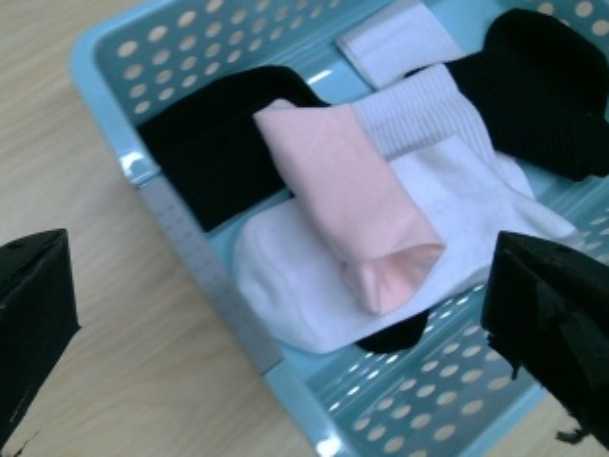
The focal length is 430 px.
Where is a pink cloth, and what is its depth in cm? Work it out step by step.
Pixel: (369, 221)
Edge pixels: (311, 222), (388, 169)
Apparent size = √((388 − 311)² + (222 − 169)²) = 93 px
Physical size ≈ 4.6 cm
Distance from the camera = focal length × physical size ÷ apparent size = 430 × 4.6 ÷ 93 = 21.3 cm
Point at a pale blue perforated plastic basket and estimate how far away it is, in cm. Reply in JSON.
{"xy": [430, 401], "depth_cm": 18.5}
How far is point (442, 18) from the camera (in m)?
0.287
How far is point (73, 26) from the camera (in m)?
0.259
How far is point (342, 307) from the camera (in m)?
0.223
